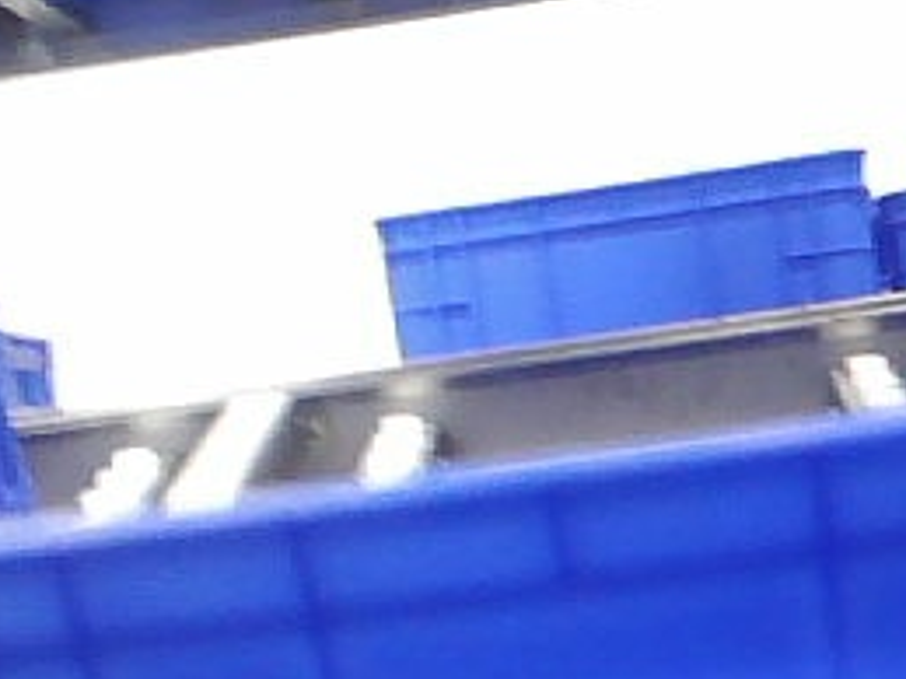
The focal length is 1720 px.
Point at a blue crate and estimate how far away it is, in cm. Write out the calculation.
Position in the image: (711, 243)
Opposite edges: (395, 289), (869, 221)
Apparent size = sqrt((869 - 395)**2 + (289 - 221)**2) = 479 px
True size ~ 42.2 cm
Distance from the camera = focal length * true size / apparent size = 1720 * 42.2 / 479 = 151.5 cm
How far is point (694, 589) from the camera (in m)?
0.461
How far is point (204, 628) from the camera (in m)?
0.470
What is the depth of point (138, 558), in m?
0.463
